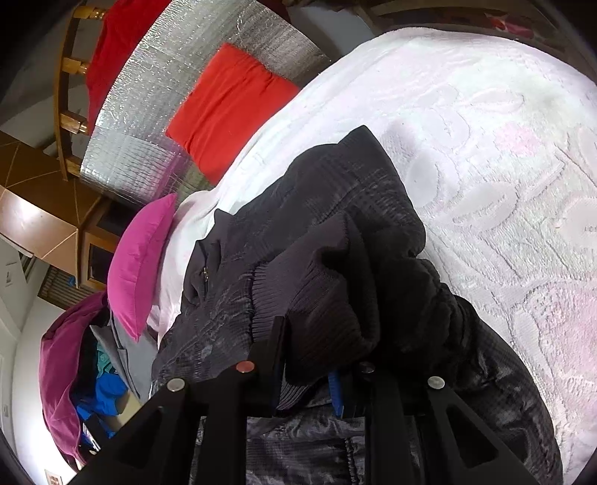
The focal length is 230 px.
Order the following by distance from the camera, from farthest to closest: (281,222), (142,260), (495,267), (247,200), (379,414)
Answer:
(142,260)
(247,200)
(281,222)
(495,267)
(379,414)

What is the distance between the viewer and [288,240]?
7.19 inches

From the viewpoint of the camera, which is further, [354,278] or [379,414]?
[354,278]

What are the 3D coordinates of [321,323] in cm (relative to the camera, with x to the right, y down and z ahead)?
(0.7, 2.4, 9.0)

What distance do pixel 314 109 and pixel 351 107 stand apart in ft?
0.352

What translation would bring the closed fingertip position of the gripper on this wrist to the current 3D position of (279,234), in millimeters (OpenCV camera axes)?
(-21, -60, 67)

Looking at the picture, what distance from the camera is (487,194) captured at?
4.24 inches

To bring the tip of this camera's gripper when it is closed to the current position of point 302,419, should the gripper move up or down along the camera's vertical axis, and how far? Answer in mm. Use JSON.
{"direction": "down", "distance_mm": 56}

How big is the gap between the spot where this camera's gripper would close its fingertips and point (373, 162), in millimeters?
113

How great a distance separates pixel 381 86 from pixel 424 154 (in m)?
0.146

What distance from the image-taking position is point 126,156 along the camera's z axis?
0.651 metres

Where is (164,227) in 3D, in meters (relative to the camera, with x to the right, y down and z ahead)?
(-0.345, -0.086, 0.493)

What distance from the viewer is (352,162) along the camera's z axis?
14.7 centimetres

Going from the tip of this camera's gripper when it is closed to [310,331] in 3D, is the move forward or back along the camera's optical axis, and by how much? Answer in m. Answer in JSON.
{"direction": "back", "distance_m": 0.037}

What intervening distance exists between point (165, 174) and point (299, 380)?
0.994 metres

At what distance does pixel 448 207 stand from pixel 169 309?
681mm

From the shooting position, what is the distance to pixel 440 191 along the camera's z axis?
135mm

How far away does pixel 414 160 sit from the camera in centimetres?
15.5

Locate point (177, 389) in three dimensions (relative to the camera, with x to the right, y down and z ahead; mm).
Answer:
(-44, 45, 63)

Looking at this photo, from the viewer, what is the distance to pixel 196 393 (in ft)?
0.220

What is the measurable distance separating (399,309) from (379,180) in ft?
0.267

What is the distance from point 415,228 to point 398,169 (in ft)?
0.273

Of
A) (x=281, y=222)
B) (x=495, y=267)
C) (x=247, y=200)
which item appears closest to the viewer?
(x=495, y=267)

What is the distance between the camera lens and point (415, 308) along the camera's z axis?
85 millimetres

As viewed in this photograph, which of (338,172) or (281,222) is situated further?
(281,222)

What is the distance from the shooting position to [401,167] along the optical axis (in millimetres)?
164

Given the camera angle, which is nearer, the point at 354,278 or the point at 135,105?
the point at 354,278
